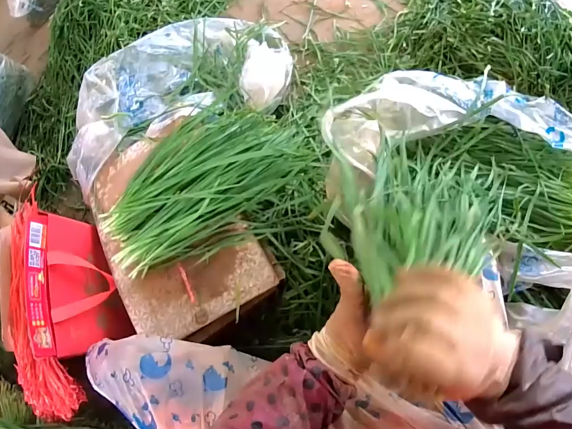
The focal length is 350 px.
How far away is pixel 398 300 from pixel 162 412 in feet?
1.28

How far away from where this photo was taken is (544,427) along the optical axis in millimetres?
200

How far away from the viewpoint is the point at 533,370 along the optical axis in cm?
21.8

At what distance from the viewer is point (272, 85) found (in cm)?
80.0

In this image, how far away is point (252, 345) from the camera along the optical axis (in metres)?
0.83

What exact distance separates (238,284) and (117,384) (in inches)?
11.56

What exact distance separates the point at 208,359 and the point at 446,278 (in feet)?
1.36

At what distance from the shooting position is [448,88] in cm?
58.5

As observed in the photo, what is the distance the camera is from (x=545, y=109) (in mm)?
497

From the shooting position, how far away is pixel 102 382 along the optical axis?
1.571 ft

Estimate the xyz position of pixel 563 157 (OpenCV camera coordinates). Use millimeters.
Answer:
(576, -135, 553)

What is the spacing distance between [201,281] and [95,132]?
442mm

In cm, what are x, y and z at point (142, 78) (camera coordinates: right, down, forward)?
(-40.8, -37.4, 84.8)

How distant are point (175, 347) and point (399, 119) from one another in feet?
1.80

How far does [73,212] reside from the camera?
1.08 meters

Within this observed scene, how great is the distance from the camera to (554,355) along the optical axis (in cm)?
25.4

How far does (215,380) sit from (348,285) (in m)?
0.31

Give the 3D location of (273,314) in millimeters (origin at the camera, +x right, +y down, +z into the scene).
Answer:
(-31, 217, 739)
